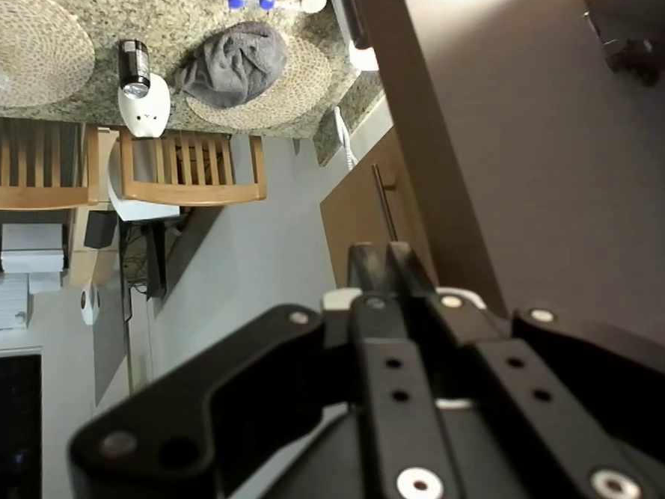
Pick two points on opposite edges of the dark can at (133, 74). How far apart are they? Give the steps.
True span ≈ 12.8 cm
Opposite edges: (133, 39), (134, 98)
Span in pixels = sqrt((134 - 133)^2 + (98 - 39)^2) = 59 px
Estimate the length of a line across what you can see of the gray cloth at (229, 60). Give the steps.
True span ≈ 18.2 cm
Opposite edges: (209, 38), (260, 94)
Span in pixels = sqrt((260 - 209)^2 + (94 - 38)^2) = 76 px
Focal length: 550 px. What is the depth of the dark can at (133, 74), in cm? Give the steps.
Distance = focal length * true span / span in pixels = 550 * 12.8 / 59 = 119.3 cm
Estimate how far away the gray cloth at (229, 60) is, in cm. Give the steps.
Distance = focal length * true span / span in pixels = 550 * 18.2 / 76 = 131.7 cm
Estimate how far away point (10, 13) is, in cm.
108.0
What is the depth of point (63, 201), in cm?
164.9
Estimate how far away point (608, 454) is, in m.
0.074
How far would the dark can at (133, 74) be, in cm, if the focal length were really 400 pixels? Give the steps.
Distance = focal length * true span / span in pixels = 400 * 12.8 / 59 = 86.8 cm
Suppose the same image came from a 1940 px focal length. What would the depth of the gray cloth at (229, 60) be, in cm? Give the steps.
Distance = focal length * true span / span in pixels = 1940 * 18.2 / 76 = 464.6 cm
